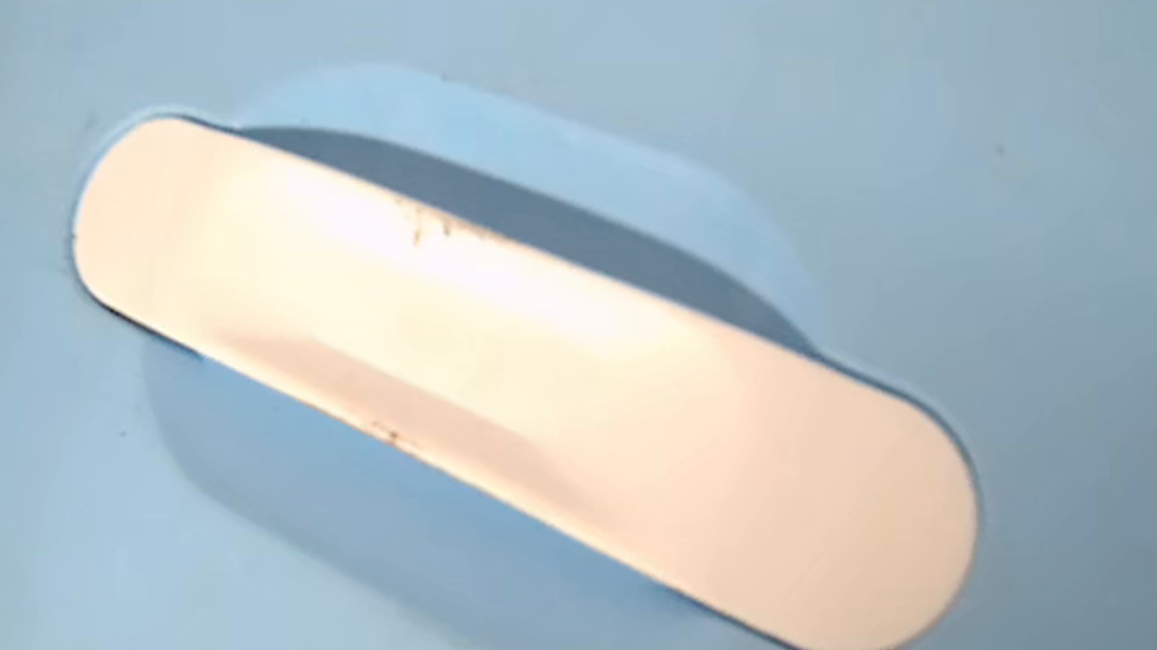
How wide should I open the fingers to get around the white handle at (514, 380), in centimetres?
2.5 centimetres.
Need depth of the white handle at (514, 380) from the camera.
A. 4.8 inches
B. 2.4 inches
A. 4.8 inches
